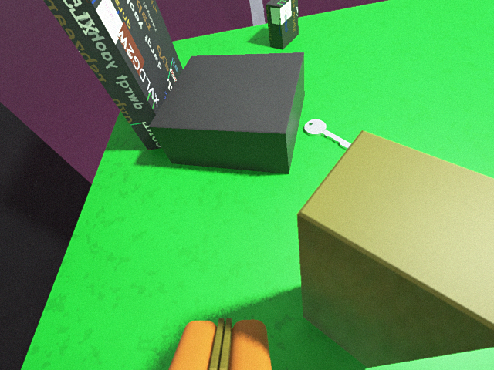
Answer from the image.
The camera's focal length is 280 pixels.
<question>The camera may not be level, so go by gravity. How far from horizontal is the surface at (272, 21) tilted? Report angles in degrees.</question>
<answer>90 degrees</answer>
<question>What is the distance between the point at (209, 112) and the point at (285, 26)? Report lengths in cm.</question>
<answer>20.3 cm</answer>
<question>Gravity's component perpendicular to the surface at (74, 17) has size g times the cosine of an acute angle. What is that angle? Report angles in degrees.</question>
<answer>90 degrees</answer>
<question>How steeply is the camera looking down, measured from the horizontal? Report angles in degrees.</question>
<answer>54 degrees</answer>
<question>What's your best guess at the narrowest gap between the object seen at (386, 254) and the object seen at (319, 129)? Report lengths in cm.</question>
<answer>12.3 cm</answer>
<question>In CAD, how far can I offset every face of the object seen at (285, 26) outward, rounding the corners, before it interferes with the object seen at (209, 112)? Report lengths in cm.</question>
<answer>9.8 cm</answer>
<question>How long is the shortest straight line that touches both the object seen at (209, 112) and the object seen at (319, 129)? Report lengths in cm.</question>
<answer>0.6 cm</answer>
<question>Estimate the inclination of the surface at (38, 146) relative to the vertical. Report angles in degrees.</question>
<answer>0 degrees</answer>
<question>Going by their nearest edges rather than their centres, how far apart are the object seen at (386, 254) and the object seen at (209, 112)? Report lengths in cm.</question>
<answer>9.8 cm</answer>
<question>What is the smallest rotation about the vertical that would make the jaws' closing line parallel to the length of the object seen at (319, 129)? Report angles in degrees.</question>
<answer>41 degrees</answer>
